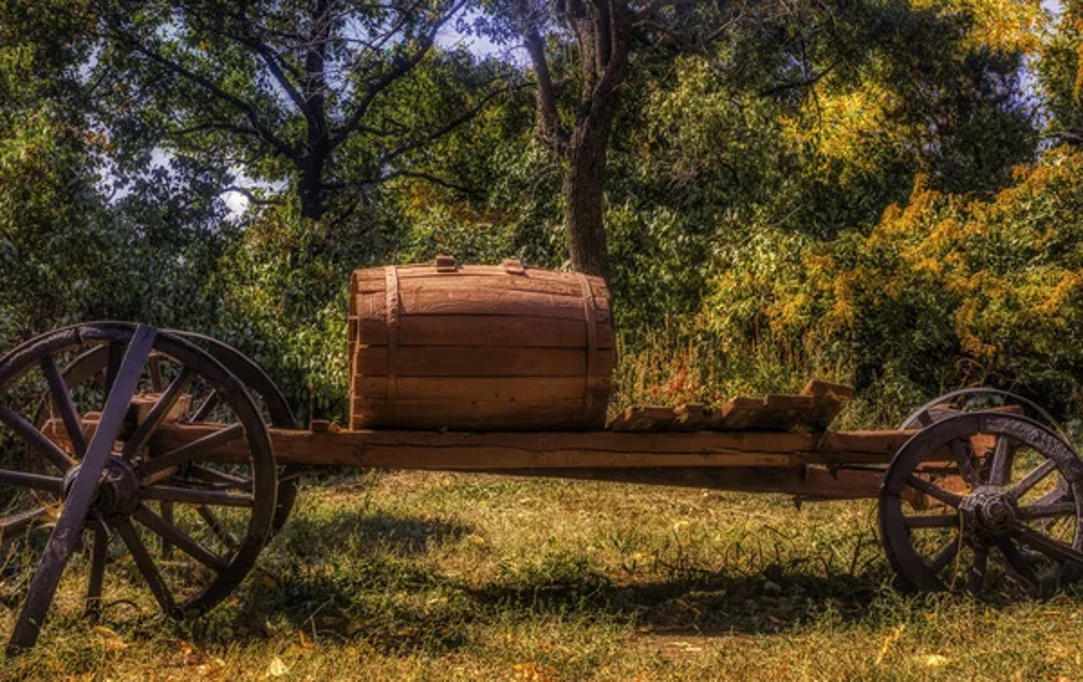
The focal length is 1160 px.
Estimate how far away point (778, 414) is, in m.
4.850
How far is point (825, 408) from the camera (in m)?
4.895
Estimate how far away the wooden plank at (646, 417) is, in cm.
478.9
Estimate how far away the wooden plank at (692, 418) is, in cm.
482.0
